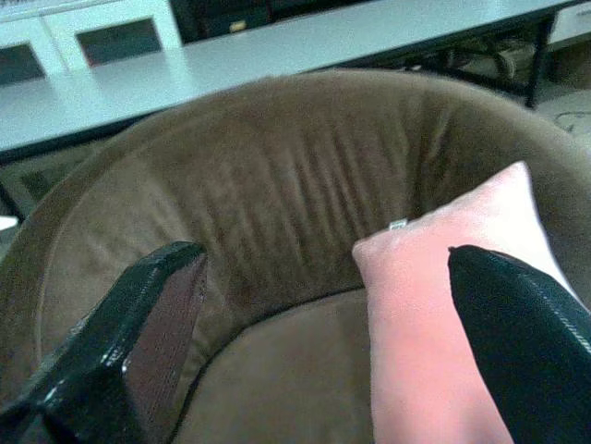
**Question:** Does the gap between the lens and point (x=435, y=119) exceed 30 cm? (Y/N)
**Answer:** Y

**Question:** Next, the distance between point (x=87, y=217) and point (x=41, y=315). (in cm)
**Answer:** 13.0 cm

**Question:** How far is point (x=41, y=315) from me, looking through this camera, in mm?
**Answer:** 408 mm

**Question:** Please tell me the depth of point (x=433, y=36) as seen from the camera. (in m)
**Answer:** 0.791 m

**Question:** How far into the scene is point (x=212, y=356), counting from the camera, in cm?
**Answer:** 60.2 cm

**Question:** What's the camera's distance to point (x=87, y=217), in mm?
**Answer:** 479 mm

